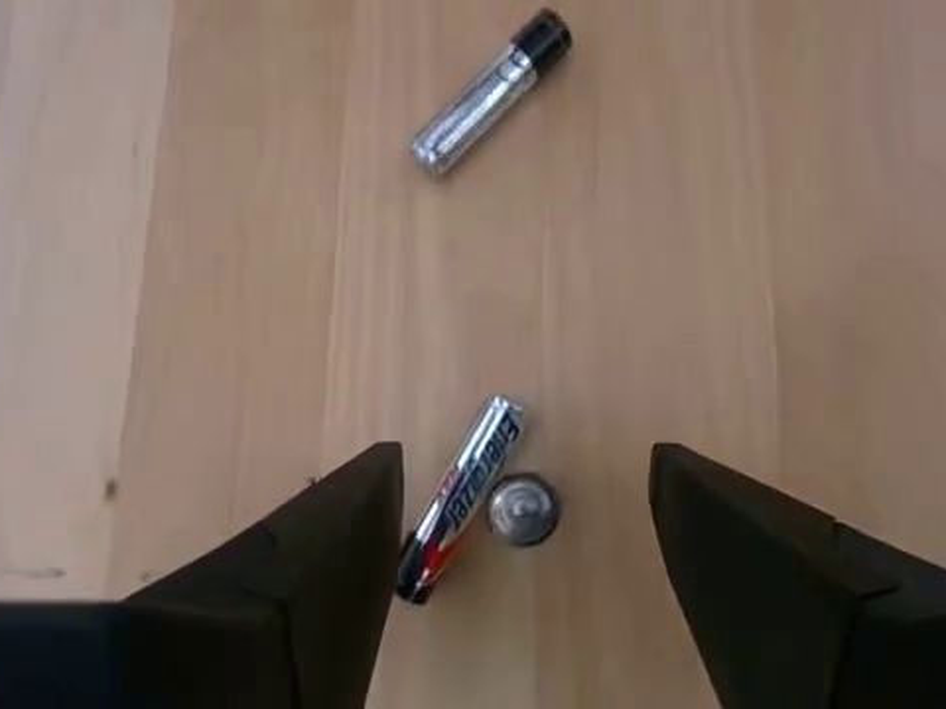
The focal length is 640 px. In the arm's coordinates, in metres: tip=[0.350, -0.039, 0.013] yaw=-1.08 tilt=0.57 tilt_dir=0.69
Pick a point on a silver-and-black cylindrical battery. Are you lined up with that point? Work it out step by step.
Silver-and-black cylindrical battery: pixel (523, 499)
Going straight down, the gripper lands at: (544, 475)
Error right in the picture ≈ -0.005 m
Error up in the picture ≈ -0.004 m
Picture right, in the arm's axes = (cos(yaw), sin(yaw)) = (cos(-1.08), sin(-1.08)) = (0.471, -0.882)
Picture up, in the arm's axes = (-sin(yaw), cos(yaw)) = (0.882, 0.471)
Move = error right × picture right + error up × picture up = -0.005 × (0.471, -0.882) + (-0.004) × (0.882, 0.471) = (-0.006, 0.003) m
Goal = tip + move = (0.350, -0.039) + (-0.006, 0.003) = (0.344, -0.036) m
Distance to move = √((-0.006)² + 0.003²) = 0.007 m
Lined up (within 0.02 m)? 0.007 < 0.02, so yes
